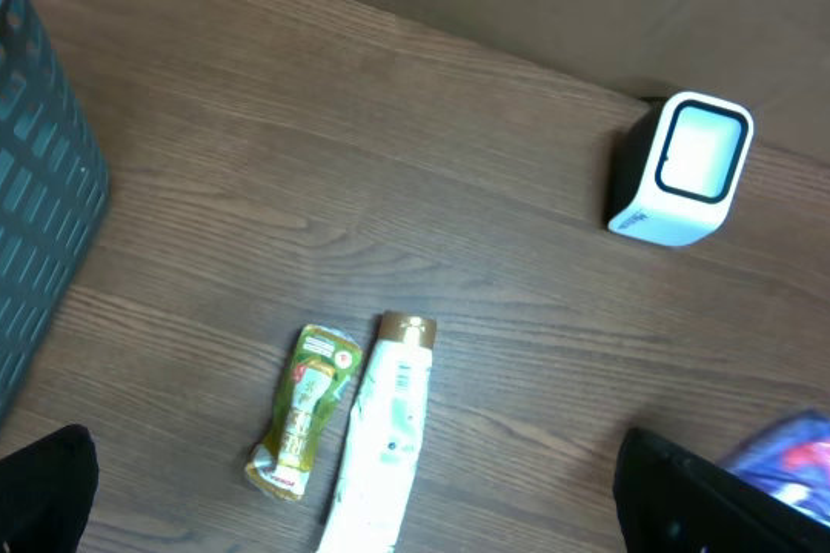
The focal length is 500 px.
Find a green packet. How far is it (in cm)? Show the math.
Location: (326, 358)
Edges: (267, 492), (337, 332)
Size in pixels = sqrt((337 - 267)^2 + (492 - 332)^2) = 175 px
Actual size: about 13.4 cm
Distance = focal length * actual size / size in pixels = 500 * 13.4 / 175 = 38.3 cm
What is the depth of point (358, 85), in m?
0.510
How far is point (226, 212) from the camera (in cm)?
46.5
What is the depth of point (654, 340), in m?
0.489
